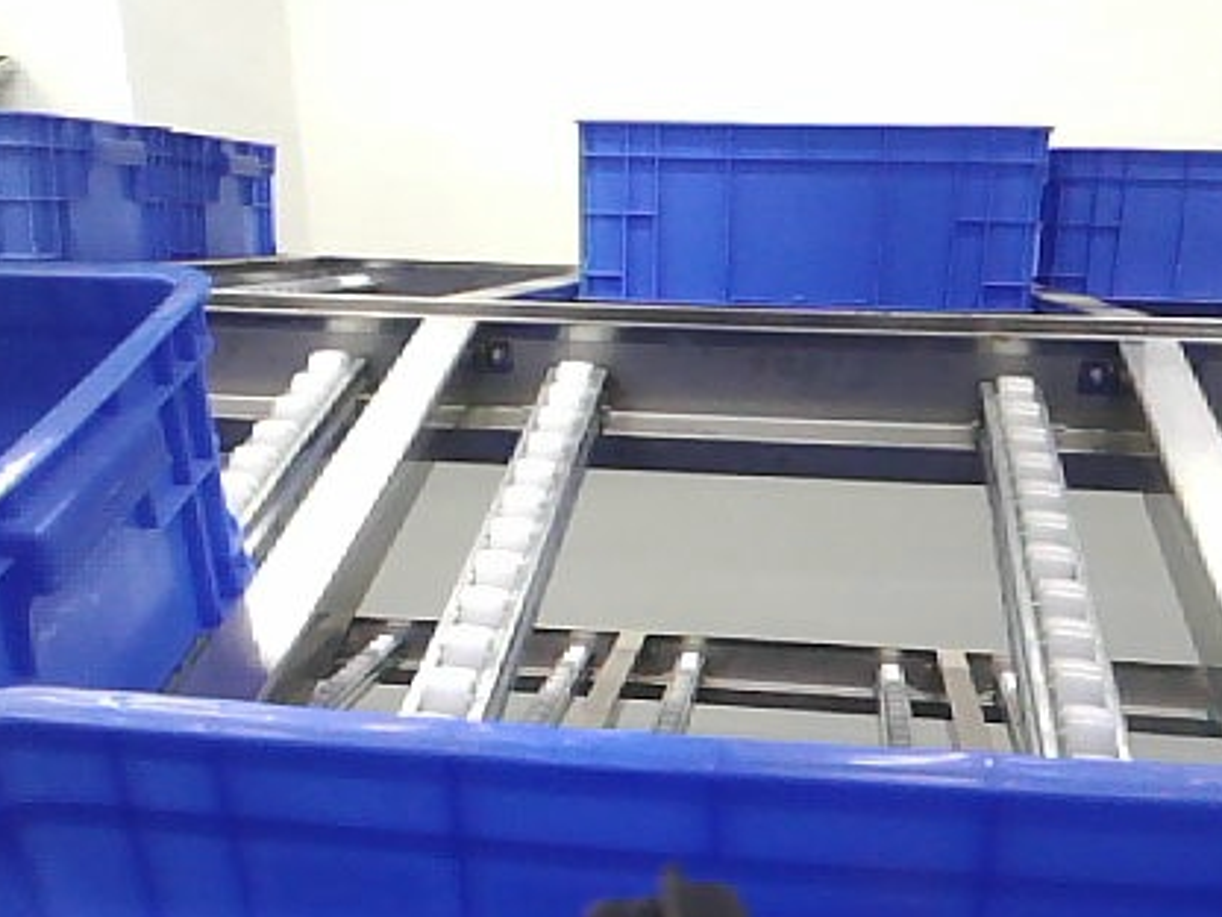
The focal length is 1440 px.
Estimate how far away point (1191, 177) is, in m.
1.632
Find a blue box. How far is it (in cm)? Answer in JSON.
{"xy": [1150, 227], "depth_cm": 164.6}
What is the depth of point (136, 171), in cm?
159.1
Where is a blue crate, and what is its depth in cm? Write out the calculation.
Position in the image: (791, 216)
Edge pixels: (582, 214), (1037, 218)
Apparent size = √((1037 - 582)² + (218 - 214)²) = 455 px
Real size ≈ 42.5 cm
Depth = focal length × real size / apparent size = 1440 × 42.5 / 455 = 134.5 cm
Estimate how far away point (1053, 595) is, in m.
0.760
